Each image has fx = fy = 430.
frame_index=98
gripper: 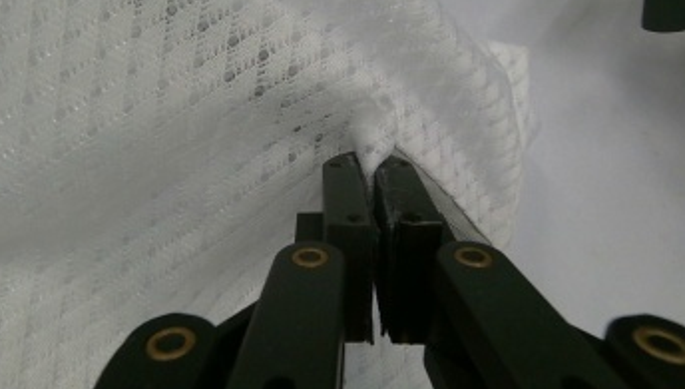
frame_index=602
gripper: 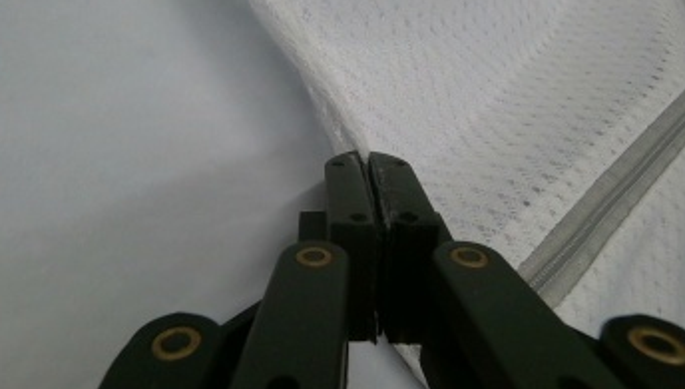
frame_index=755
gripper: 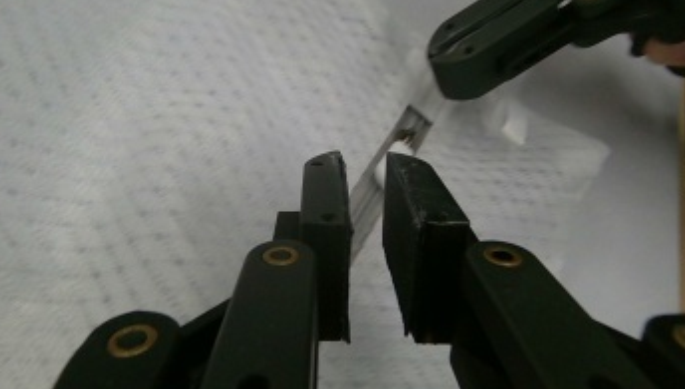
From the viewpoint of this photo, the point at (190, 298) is 11.0 cm away.
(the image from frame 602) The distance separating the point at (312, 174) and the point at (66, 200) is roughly 5.3 cm.
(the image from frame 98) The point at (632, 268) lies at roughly 16.6 cm from the camera.
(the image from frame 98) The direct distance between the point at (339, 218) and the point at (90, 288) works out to 7.7 cm.
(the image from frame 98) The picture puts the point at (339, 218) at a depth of 8.3 cm.
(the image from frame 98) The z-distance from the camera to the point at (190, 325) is 6.0 cm.
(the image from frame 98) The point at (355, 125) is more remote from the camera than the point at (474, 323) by 6.4 cm.
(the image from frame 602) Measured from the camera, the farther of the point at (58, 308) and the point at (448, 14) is the point at (448, 14).
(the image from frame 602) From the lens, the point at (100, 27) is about 9.6 cm away.
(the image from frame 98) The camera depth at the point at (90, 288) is 11.3 cm.
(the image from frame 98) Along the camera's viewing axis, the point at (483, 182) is 15.0 cm out.
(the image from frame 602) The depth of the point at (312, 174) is 10.4 cm.
